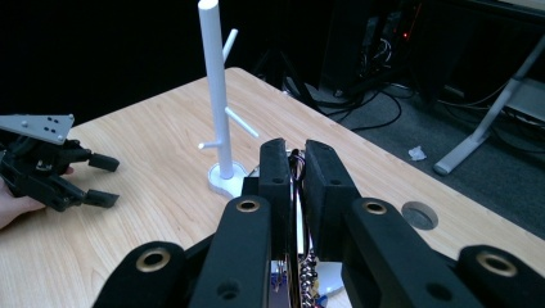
Compute the norm of the vector from the spot at pixel (414, 53) to the spot at pixel (446, 141). Report lengths in centimetres. -> 63 centimetres.
Compute the norm of the vector from the spot at pixel (431, 100) to the spot at pixel (145, 87). Report lengths in centimetres. -> 139 centimetres.
Compute the norm of the vector from the spot at pixel (145, 214) to the spot at pixel (197, 63). Report lengths in centimetres. -> 104 centimetres.
Find the distance between the spot at pixel (431, 100) and the camera. Report lengths in centimetres. -> 147 centimetres.
How far away from the viewer does the spot at pixel (145, 214) sit? Report lengths in centimetres. -> 40 centimetres.
